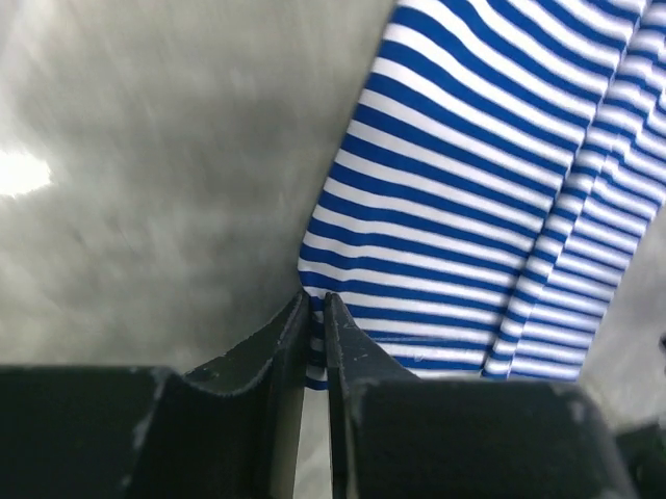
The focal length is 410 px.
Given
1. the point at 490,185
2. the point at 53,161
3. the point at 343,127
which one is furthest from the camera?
the point at 490,185

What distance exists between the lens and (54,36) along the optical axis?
9.1 cm

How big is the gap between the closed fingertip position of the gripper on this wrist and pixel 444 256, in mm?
58

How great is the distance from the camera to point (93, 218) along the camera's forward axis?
0.361 feet

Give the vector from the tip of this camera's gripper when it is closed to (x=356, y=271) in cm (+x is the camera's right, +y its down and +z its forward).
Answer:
(1.5, -1.0, 0.2)

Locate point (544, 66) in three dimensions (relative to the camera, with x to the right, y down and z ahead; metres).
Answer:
(0.078, -0.068, 0.148)

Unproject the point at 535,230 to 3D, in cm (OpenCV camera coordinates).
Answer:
(9.3, -1.0, 18.5)

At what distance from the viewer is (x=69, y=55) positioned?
9.4 cm

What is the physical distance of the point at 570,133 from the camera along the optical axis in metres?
0.169

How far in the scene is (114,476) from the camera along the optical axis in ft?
0.118

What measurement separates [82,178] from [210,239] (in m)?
0.038

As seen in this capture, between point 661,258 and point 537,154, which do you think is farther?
point 661,258

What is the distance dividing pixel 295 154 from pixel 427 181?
0.051 meters

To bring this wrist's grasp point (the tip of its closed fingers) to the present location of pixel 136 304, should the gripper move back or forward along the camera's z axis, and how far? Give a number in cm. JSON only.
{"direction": "back", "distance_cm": 2.4}

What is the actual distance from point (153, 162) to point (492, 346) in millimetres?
174

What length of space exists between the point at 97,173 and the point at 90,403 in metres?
0.091

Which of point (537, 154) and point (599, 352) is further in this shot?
point (599, 352)

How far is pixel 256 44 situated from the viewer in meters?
0.110

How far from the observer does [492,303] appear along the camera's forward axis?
192 millimetres

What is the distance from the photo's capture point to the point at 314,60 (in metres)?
0.119

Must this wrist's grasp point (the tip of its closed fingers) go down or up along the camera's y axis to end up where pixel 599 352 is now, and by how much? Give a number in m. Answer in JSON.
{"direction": "down", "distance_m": 0.054}

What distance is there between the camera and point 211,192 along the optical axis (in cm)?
12.1

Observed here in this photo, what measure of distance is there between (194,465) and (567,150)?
0.183 metres

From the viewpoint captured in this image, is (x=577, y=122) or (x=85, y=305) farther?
(x=577, y=122)

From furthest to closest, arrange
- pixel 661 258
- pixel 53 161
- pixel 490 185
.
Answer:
1. pixel 661 258
2. pixel 490 185
3. pixel 53 161

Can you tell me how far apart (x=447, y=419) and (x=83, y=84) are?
0.109 meters

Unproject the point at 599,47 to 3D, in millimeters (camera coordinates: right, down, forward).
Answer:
(103, -78, 154)
